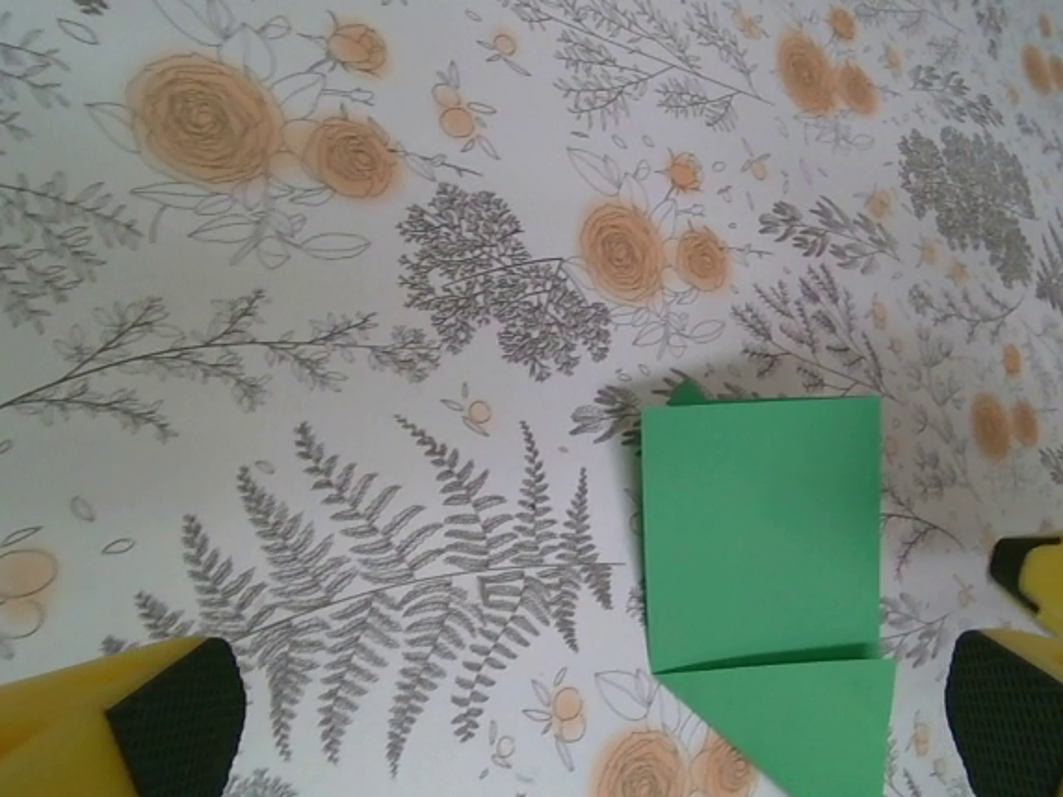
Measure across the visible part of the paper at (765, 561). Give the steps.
Real size ≈ 14.3 cm
Opposite edges: (758, 402), (777, 783)
Size in the image = √((777 - 758)² + (783 - 402)²) = 381 px
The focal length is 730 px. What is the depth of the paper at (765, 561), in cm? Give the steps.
Distance from the camera = focal length · real size / size in the image = 730 · 14.3 / 381 = 27.4 cm
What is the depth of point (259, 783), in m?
0.186
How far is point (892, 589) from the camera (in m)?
0.337
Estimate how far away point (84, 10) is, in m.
0.195
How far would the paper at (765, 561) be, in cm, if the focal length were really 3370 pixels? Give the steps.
Distance from the camera = focal length · real size / size in the image = 3370 · 14.3 / 381 = 126.5 cm
